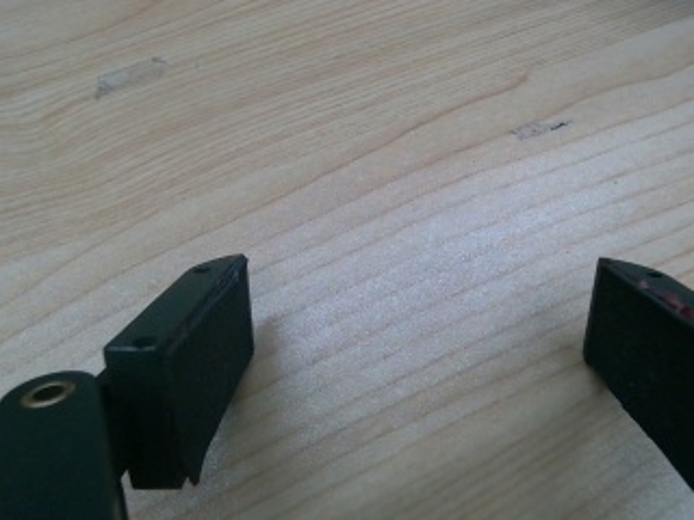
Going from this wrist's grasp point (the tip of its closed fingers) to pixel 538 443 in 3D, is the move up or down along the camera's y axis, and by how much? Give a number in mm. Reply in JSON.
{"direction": "down", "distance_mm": 31}

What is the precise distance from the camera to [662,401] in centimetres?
6.9

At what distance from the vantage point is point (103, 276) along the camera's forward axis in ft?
0.394

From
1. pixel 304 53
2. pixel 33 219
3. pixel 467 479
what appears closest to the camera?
pixel 467 479

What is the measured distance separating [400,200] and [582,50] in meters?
0.086

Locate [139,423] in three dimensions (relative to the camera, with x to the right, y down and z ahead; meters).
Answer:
(-0.028, 0.022, 0.064)

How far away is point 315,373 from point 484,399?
0.125 ft

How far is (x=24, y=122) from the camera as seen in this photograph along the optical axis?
14.5cm

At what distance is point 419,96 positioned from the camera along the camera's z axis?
14.4 centimetres

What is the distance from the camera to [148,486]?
67 mm

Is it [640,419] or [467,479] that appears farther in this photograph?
[467,479]

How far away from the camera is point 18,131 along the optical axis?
14.3 cm

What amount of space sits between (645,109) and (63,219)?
17.0 cm

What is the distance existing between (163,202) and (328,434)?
0.075 meters

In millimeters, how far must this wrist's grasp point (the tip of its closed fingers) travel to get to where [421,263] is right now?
9

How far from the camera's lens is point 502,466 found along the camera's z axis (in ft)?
0.315

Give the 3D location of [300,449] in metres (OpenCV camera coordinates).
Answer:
(-0.010, 0.040, 0.100)

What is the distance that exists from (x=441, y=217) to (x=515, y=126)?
0.040 m

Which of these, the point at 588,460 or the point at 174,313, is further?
the point at 588,460

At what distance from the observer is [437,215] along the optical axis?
4.88 inches

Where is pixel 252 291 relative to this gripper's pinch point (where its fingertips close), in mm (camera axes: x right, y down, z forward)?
(-39, 0, 3)

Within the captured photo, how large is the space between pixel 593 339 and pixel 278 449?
0.071 metres

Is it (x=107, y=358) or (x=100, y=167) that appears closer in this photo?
(x=107, y=358)

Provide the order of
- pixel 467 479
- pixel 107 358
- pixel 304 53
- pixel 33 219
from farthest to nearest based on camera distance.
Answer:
pixel 304 53 > pixel 33 219 > pixel 467 479 > pixel 107 358

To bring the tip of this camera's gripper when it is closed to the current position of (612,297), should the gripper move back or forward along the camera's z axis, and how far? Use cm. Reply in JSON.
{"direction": "back", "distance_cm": 3.2}

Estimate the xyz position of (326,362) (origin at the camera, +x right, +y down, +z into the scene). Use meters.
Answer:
(-0.004, 0.023, 0.108)

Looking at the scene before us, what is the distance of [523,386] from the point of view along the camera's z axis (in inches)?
4.06
